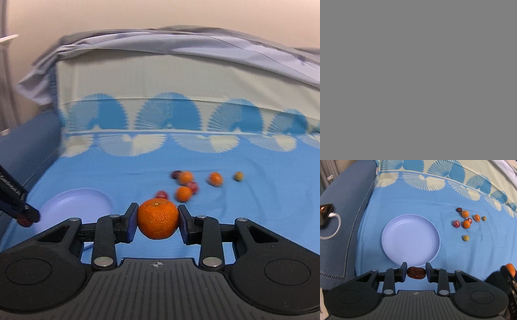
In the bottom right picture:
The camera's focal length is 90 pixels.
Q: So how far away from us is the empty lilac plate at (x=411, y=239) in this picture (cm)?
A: About 32.8cm
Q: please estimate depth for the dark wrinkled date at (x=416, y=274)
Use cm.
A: About 14.1cm
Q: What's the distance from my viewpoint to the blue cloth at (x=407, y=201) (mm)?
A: About 412mm
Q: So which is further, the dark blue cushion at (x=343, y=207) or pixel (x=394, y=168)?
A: Pixel (x=394, y=168)
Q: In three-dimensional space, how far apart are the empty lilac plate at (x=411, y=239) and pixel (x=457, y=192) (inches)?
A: About 17.0in
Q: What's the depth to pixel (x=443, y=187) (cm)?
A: About 49.8cm
